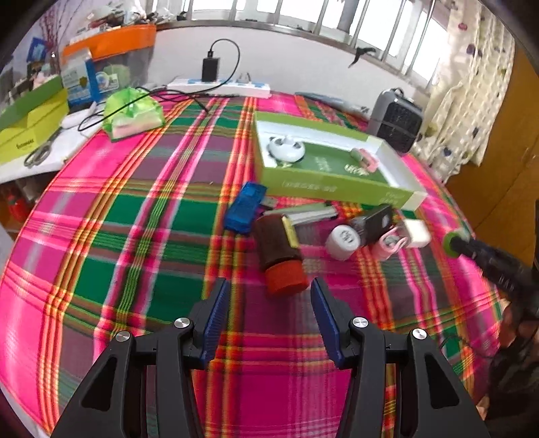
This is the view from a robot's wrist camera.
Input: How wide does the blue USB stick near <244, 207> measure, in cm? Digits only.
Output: 2.3
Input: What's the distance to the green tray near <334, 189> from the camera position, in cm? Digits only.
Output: 20.8
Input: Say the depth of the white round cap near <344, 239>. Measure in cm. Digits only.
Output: 16.8
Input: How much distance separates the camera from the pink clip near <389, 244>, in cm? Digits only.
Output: 18.2
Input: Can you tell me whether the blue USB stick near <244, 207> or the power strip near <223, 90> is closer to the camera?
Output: blue USB stick
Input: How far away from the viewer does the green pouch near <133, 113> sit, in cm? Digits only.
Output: 21.6
